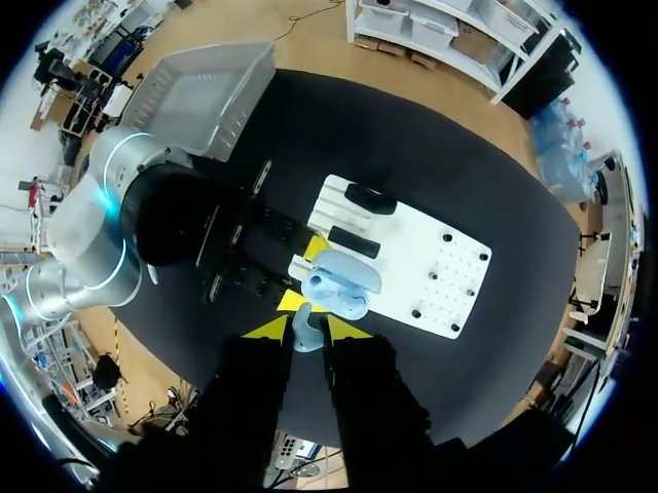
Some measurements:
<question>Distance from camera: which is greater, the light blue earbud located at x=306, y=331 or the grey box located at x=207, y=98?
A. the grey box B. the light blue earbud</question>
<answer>A. the grey box</answer>
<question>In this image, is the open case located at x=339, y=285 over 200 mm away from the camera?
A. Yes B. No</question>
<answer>B. No</answer>
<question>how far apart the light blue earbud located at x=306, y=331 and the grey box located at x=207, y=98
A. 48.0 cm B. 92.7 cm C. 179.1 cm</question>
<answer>A. 48.0 cm</answer>
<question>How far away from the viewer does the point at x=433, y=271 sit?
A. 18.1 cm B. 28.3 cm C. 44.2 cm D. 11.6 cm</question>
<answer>B. 28.3 cm</answer>
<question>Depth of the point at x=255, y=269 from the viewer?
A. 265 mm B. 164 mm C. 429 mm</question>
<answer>B. 164 mm</answer>
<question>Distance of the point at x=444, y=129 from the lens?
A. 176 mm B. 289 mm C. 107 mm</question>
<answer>B. 289 mm</answer>
